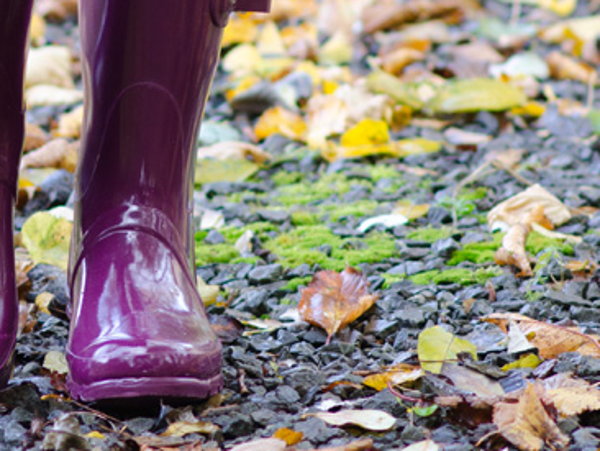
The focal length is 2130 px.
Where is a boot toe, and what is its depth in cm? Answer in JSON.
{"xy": [148, 359], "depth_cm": 134.8}
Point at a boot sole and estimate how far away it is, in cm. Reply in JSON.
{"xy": [146, 387], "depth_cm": 134.6}
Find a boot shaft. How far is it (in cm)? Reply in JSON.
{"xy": [151, 63], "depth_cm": 140.9}
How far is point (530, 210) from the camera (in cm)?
159.4
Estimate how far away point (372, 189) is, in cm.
168.5
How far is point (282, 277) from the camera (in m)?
1.54
